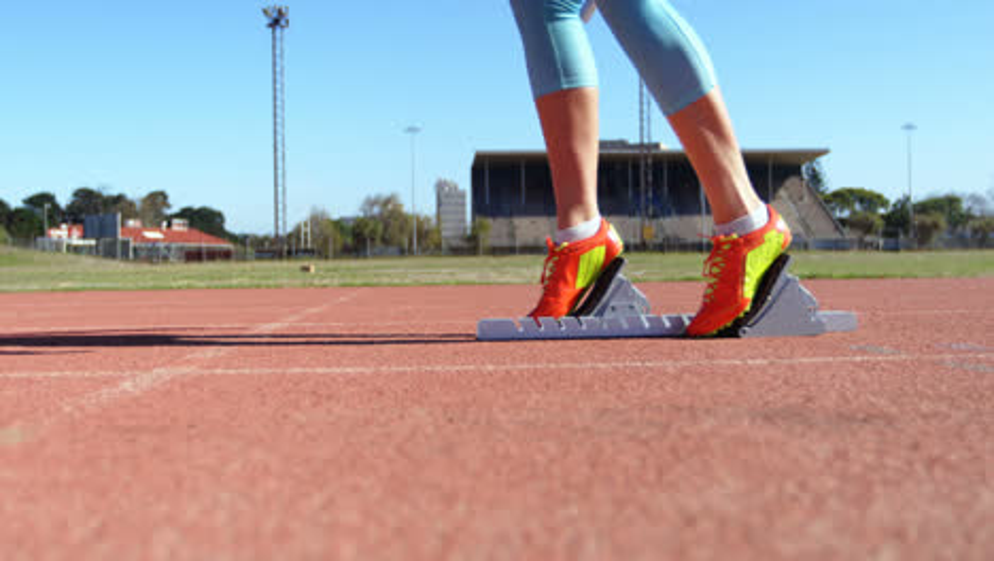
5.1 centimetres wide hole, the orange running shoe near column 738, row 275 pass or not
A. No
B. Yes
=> A.
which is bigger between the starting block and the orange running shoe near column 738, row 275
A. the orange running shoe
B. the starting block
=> B.
